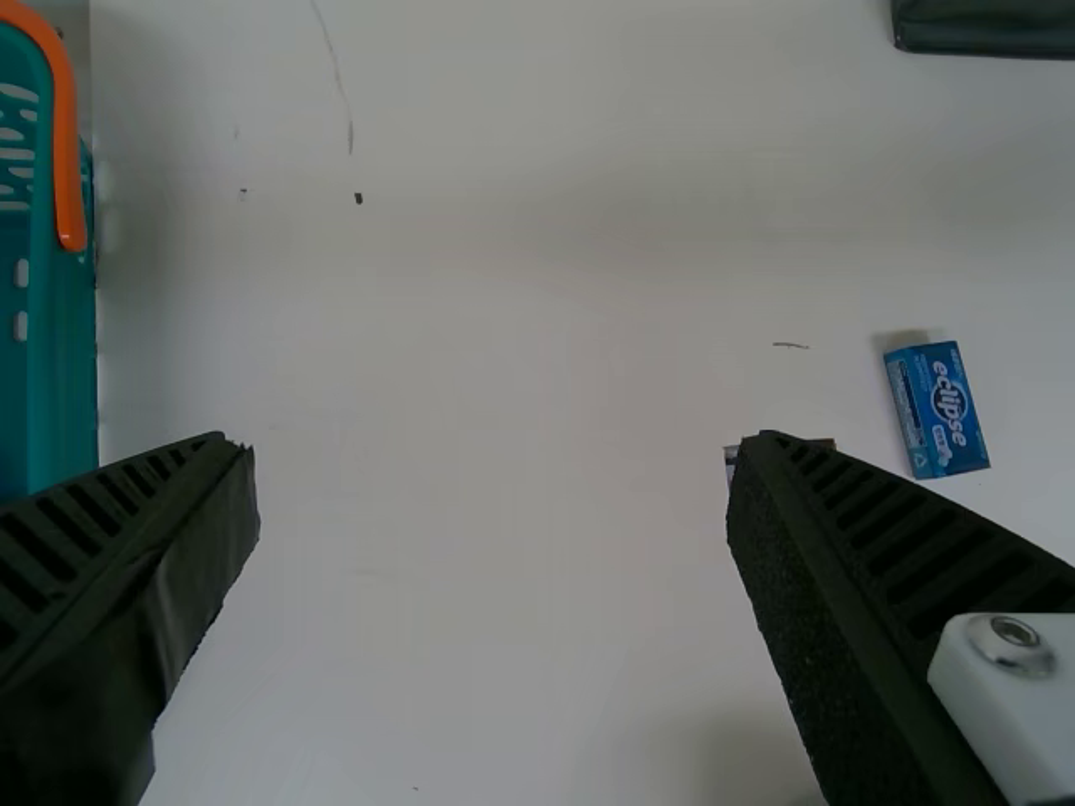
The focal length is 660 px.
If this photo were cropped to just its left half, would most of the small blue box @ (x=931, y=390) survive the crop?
no
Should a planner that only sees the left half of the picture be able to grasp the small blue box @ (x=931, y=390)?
no
